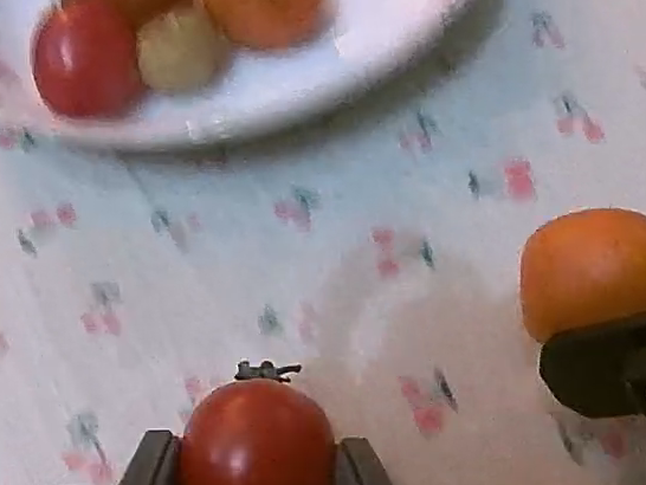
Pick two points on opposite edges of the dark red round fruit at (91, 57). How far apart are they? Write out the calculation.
Physical size ≈ 3.0 cm
Opposite edges: (32, 68), (136, 50)
Size in pixels = √((136 - 32)² + (68 - 50)²) = 106 px
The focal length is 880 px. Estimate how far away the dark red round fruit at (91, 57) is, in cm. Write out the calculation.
Depth = focal length · physical size / size in pixels = 880 · 3.0 / 106 = 24.9 cm
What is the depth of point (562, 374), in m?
0.159
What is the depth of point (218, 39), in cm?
25.1
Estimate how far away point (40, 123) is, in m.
0.228
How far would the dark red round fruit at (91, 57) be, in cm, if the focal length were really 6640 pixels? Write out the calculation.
Depth = focal length · physical size / size in pixels = 6640 · 3.0 / 106 = 187.9 cm
